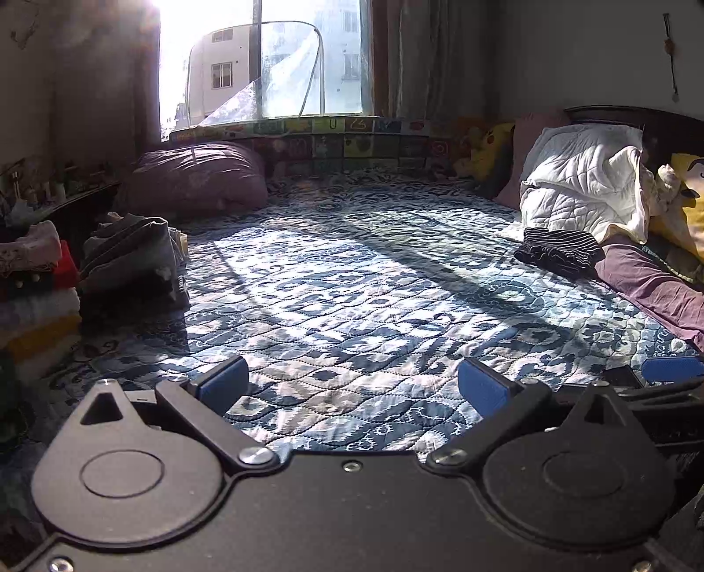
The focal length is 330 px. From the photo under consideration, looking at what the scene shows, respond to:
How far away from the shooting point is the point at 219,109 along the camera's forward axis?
155.2 cm

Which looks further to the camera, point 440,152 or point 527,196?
point 440,152

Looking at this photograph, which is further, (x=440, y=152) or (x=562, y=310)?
(x=440, y=152)

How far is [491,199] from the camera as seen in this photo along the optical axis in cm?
151.3

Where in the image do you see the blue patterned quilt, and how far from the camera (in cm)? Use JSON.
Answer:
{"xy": [352, 281], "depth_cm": 69.4}

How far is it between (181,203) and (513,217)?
1.35 meters

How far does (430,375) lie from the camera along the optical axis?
1.404 feet

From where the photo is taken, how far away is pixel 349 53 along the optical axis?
5.214 ft

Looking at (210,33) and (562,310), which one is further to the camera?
(210,33)

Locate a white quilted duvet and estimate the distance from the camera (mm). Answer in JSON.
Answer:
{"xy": [585, 185], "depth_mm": 785}

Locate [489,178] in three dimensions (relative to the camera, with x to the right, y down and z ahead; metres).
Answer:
(0.739, -0.570, 1.612)

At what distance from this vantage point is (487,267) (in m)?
0.76

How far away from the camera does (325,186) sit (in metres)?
1.73

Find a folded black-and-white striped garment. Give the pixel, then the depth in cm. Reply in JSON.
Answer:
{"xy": [559, 253], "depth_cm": 73.5}

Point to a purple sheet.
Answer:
[651, 281]

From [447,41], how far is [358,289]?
174.1 centimetres

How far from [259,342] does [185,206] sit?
0.98 metres

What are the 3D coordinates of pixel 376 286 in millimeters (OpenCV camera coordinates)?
(46, 6, 670)

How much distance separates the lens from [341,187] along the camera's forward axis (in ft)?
5.67

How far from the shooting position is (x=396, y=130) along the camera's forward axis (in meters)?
1.75

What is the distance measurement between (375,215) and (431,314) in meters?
0.72

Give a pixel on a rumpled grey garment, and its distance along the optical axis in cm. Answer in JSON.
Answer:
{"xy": [132, 259], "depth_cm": 54.9}

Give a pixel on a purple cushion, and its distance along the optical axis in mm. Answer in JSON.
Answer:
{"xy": [198, 180], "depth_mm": 1196}
